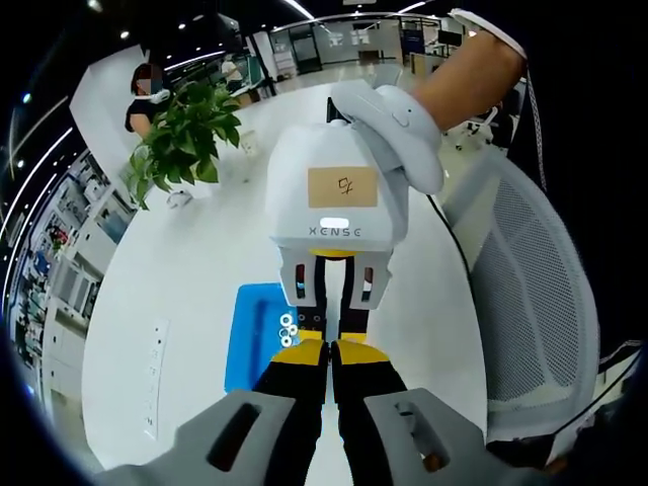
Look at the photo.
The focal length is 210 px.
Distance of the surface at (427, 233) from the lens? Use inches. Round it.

About 14 inches from the camera.

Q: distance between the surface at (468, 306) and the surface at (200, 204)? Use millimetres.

Estimated: 713 millimetres.

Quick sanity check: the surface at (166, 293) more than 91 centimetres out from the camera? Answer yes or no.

No.

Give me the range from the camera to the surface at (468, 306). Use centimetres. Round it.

26 centimetres.

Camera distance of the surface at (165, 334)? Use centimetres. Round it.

I'd say 33 centimetres.

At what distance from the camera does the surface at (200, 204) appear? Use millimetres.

About 571 millimetres.

